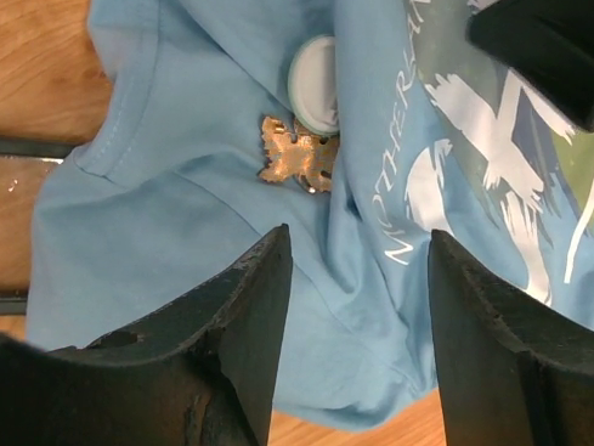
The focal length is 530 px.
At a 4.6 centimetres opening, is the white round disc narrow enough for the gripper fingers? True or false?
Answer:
true
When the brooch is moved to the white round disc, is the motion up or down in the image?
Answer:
up
